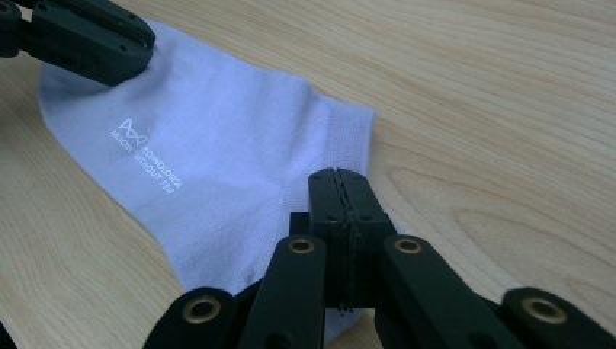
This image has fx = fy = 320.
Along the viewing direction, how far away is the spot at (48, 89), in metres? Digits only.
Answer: 0.161
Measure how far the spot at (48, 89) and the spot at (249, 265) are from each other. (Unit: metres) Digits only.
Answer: 0.152
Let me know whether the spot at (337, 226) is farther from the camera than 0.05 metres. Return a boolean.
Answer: true
